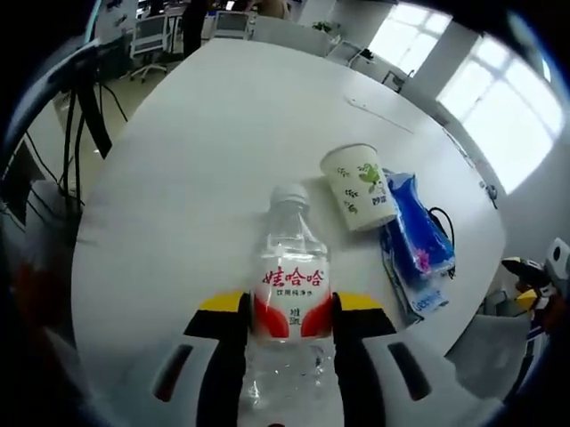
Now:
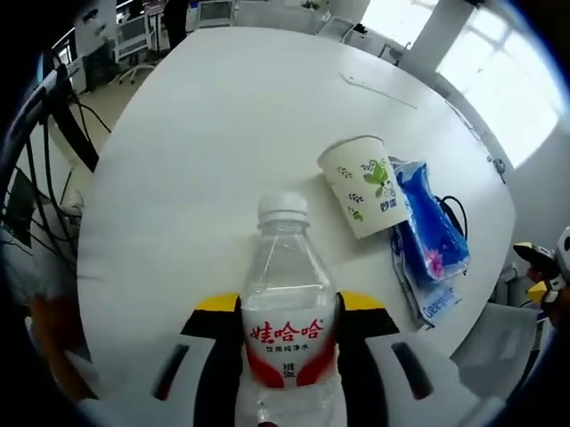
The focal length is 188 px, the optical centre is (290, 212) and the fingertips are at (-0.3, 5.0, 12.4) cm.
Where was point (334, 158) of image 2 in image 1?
[334, 160]
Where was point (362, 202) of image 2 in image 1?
[356, 197]
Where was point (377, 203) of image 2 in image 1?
[369, 198]
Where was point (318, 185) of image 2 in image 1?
[319, 186]
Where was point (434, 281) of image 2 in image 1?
[422, 274]
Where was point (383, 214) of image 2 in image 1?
[374, 208]
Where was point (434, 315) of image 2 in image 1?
[422, 309]
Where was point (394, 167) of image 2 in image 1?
[386, 176]
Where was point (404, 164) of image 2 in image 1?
[395, 174]
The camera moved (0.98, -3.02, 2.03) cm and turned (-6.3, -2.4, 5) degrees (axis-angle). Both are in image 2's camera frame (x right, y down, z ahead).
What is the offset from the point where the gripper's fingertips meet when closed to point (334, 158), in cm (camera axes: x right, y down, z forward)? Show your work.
Match in image 1: (334, 160)
Lens distortion: small
With the camera's turn undone = (334, 160) rotated by (6.3, 2.4, -5) degrees = (338, 132)
Parallax in y = 132 - 158 = -26 px
Pixels from centre = 132 - 212 = -80 px
Depth = (focal length · move down - pixels from centre · move ahead) / parallax = (188 · (-3.02) - (-80) · 2.03) / (-26) = (-567.76 - (-162.4)) / (-26) = -405.36 / (-26) = 15.6 cm
Right of the camera ≈ 3.8 cm
Down from the camera ≈ -4.6 cm
Offset = (right, down, depth) - fingertips = (3.8, -4.6, 15.6) - (-0.3, 5.0, 12.4) = (4.1, -9.6, 3.2) cm
Between the fingers? no
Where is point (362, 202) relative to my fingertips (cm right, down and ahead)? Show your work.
Match in image 1: (356, 197)
Lens distortion: small
With the camera's turn undone = (356, 197) rotated by (6.3, 2.4, -5) degrees = (364, 169)
Parallax in y = 169 - 202 = -33 px
Pixels from centre = 169 - 212 = -43 px
Depth = (focal length · move down - pixels from centre · move ahead) / parallax = (188 · (-3.02) - (-43) · 2.03) / (-33) = (-567.76 - (-87.29)) / (-33) = -480.47 / (-33) = 14.6 cm
Right of the camera ≈ 5.8 cm
Down from the camera ≈ -0.8 cm
Offset = (right, down, depth) - fingertips = (5.8, -0.8, 14.6) - (-0.3, 5.0, 12.4) = (6.1, -5.8, 2.2) cm
Between the fingers? no
